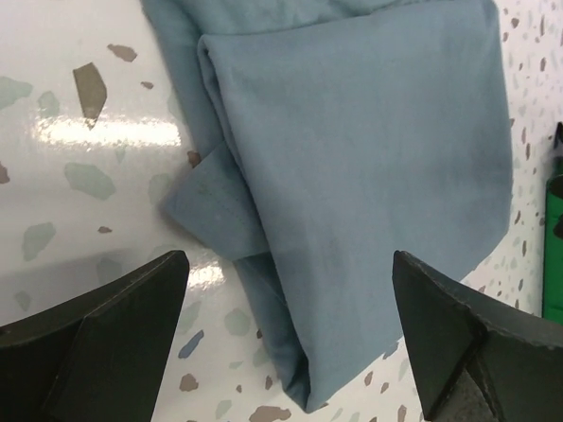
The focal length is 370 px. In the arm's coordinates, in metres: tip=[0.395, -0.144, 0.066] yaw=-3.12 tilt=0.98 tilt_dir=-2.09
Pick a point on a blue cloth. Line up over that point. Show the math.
Blue cloth: at (352, 137)
Spot straight below the gripper: (238, 243)
Offset right in the picture: about 0.066 m
Offset up in the picture: about 0.056 m
Picture right, in the arm's axes = (cos(yaw), sin(yaw)) = (cos(-3.12), sin(-3.12)) = (-1.000, -0.022)
Picture up, in the arm's axes = (-sin(yaw), cos(yaw)) = (0.022, -1.000)
Move = offset right * picture right + offset up * picture up = 0.066 * (-1.000, -0.022) + 0.056 * (0.022, -1.000) = (-0.065, -0.057) m
Goal = tip + move = (0.395, -0.144) + (-0.065, -0.057) = (0.330, -0.201) m
Length of the move = sqrt((-0.065)^2 + (-0.057)^2) = 0.086 m
Lined up before moving (within 0.02 m)? 0.086 >= 0.02, so no
